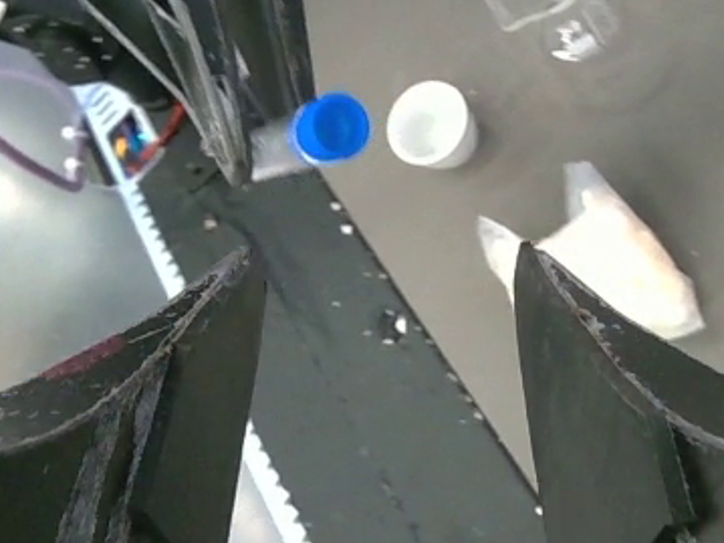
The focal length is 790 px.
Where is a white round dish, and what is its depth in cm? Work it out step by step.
Position in the image: (430, 122)
Opposite edges: (386, 126), (476, 126)
Size in pixels = 476 - 386 = 90 px
True size ~ 5.0 cm
Distance from the camera = focal length * true size / size in pixels = 790 * 5.0 / 90 = 43.9 cm
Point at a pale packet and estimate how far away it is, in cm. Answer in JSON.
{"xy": [614, 269], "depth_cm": 35.7}
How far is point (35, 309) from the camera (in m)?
0.57
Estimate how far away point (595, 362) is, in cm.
9.3
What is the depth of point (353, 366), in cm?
43.6
